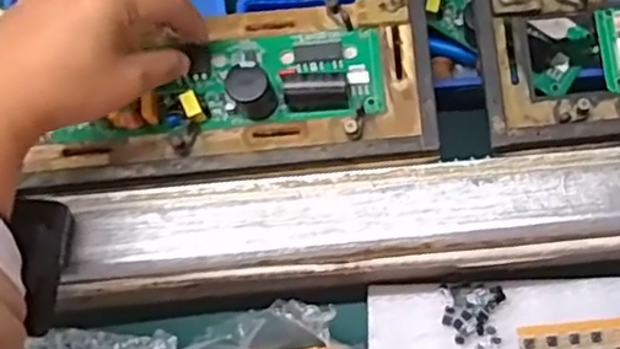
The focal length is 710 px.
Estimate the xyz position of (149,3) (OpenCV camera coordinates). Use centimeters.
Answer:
(-7.8, -8.5, 39.8)

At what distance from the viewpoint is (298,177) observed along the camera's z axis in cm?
41.7

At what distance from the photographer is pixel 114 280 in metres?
0.417

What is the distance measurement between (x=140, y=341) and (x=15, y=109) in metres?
0.163

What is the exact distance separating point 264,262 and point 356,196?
63 mm

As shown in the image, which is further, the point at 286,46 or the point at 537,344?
the point at 286,46

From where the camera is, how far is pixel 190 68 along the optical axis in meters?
0.452

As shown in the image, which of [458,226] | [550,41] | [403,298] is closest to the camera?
[458,226]

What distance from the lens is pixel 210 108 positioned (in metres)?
0.446

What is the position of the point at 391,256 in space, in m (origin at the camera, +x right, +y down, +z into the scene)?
(0.045, 0.045, 0.387)

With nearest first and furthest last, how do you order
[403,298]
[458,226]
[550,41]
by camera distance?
[458,226], [403,298], [550,41]

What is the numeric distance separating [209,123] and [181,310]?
112 mm

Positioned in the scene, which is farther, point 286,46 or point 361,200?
point 286,46

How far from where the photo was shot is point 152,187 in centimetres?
43.3

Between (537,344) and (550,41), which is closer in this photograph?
(537,344)

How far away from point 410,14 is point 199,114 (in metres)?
0.138

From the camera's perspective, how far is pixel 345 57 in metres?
0.445

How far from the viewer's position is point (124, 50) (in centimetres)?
39.4

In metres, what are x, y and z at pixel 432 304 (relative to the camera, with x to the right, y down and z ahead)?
(0.075, 0.079, 0.425)

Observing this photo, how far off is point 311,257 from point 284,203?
3.4 centimetres

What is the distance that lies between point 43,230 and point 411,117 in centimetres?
20.4

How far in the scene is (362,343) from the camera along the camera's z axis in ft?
1.426

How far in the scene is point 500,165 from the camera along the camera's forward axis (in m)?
0.396
